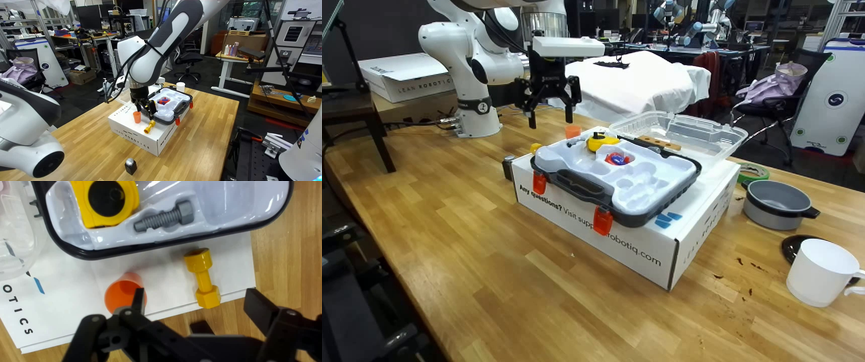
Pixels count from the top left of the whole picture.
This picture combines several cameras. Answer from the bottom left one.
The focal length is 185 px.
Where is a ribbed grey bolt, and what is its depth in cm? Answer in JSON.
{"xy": [163, 218], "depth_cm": 16.4}
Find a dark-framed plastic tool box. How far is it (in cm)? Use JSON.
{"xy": [155, 245], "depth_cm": 17.6}
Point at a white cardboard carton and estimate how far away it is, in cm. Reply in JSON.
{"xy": [82, 289], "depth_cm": 23.0}
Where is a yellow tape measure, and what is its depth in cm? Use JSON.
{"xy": [108, 203], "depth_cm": 15.6}
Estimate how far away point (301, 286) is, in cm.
37.5
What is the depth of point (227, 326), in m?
0.39
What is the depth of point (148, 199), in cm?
19.0
